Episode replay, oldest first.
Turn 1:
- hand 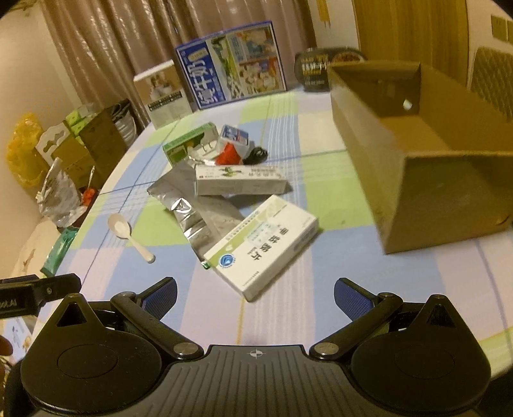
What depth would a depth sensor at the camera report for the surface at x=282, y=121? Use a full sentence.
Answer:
Seen from the camera, the surface at x=282, y=121 lies at a depth of 50.7 cm.
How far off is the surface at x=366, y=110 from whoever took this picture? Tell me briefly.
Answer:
The camera depth at the surface at x=366, y=110 is 21.2 cm.
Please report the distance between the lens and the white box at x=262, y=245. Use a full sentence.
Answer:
Measured from the camera, the white box at x=262, y=245 is 26.1 cm away.
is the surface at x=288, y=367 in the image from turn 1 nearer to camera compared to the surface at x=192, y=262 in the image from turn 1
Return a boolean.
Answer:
True
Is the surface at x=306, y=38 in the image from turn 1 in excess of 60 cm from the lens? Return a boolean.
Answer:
True
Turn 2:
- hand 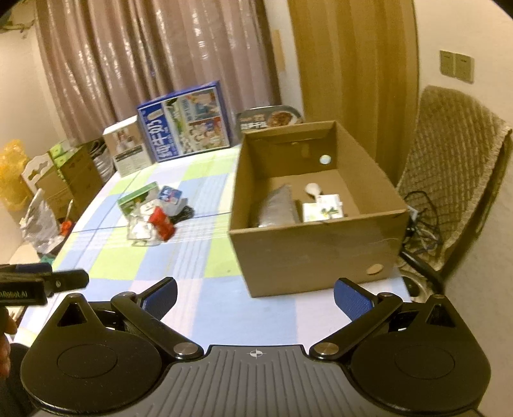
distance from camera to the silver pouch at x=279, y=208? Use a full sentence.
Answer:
Relative to the camera, the silver pouch at x=279, y=208 sits at a depth of 39.8 cm.
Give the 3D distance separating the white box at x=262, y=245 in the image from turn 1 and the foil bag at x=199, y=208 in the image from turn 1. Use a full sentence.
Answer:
The distance from the white box at x=262, y=245 in the image from turn 1 to the foil bag at x=199, y=208 in the image from turn 1 is 9.7 cm.
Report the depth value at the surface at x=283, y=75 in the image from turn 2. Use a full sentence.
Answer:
By my estimate, the surface at x=283, y=75 in the image from turn 2 is 110.9 cm from the camera.
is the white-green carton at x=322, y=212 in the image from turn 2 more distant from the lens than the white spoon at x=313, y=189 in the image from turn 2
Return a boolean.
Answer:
False
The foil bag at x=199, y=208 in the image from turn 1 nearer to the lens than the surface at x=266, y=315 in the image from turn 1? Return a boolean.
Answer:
False
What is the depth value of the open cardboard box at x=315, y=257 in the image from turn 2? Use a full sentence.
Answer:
Relative to the camera, the open cardboard box at x=315, y=257 in the image from turn 2 sits at a depth of 28.1 cm.
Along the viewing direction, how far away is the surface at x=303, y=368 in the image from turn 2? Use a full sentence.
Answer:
The photo places the surface at x=303, y=368 in the image from turn 2 at a depth of 5.0 cm.
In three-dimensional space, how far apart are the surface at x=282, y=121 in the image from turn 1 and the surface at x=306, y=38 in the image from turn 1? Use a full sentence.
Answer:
The real-world distance between the surface at x=282, y=121 in the image from turn 1 and the surface at x=306, y=38 in the image from turn 1 is approximately 114.7 cm.
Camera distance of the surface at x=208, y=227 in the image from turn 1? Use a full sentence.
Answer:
By my estimate, the surface at x=208, y=227 in the image from turn 1 is 29.7 cm from the camera.
